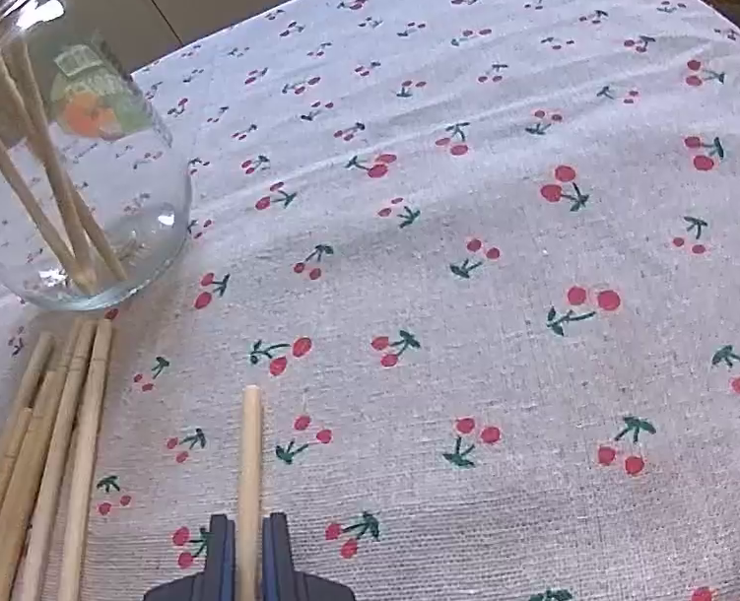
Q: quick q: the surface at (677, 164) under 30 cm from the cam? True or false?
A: true
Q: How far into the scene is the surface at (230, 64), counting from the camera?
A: roughly 31.3 cm
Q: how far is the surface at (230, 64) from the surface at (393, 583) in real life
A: roughly 28.8 cm
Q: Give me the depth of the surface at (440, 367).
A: roughly 14.2 cm
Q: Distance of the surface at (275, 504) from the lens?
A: roughly 13.0 cm
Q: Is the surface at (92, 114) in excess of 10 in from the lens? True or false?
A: false
